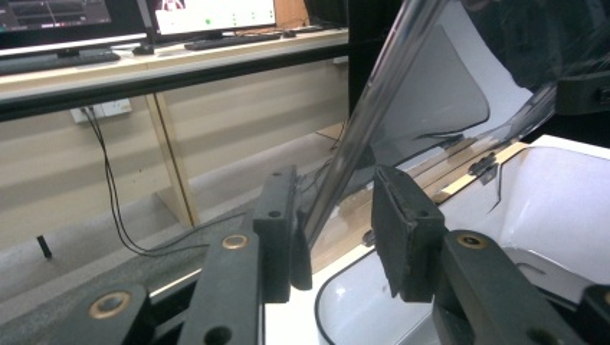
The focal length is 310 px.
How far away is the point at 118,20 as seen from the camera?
1.26m

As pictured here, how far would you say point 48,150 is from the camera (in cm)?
98.3

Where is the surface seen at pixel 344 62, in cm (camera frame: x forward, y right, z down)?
(165.4, 20.7, -58.6)

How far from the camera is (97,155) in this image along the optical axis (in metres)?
1.07

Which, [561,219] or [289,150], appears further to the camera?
[289,150]

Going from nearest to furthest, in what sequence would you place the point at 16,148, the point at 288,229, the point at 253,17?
the point at 288,229 → the point at 16,148 → the point at 253,17

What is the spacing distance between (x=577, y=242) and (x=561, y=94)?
122mm

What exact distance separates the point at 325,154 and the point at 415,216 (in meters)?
1.93

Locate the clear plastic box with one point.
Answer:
(574, 209)

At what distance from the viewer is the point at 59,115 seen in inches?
38.12

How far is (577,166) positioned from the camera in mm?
222

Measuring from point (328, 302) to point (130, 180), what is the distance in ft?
4.07

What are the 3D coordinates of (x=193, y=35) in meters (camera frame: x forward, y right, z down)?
(1.429, -0.515, -0.634)

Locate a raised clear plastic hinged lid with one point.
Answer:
(432, 108)

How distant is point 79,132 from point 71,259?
0.62 m

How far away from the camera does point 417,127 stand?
0.418ft

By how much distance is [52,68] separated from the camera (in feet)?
3.55

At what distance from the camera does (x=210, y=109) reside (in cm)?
130.6

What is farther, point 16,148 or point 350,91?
point 350,91
